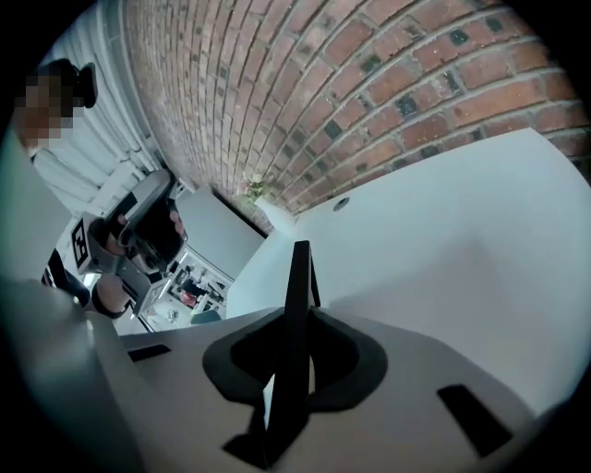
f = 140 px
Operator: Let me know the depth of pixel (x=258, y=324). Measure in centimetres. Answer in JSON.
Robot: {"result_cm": 7.4}
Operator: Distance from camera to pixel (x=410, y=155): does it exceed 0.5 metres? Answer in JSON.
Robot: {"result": false}
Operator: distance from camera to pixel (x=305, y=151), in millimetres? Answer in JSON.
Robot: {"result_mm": 426}
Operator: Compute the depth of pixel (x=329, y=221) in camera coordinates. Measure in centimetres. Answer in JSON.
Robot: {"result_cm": 41.4}
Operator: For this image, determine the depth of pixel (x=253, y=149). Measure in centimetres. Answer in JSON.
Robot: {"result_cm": 54.3}
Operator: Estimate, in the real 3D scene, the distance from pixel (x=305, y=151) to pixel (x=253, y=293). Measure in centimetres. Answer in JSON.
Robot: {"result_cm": 55.3}
